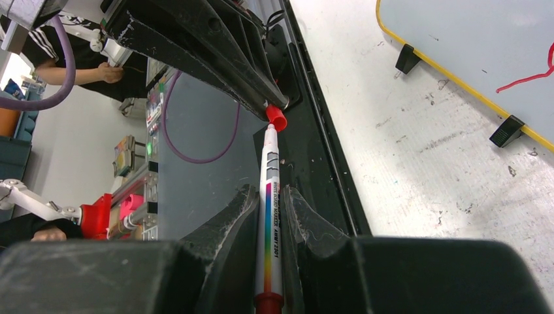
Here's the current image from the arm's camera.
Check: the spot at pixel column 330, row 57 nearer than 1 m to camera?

yes

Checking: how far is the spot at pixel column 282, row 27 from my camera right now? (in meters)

approx. 0.559 m

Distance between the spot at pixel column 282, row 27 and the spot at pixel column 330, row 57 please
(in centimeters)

approx. 15.2 cm

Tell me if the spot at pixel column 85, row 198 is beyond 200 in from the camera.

no

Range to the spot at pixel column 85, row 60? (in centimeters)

approx. 135.9 cm

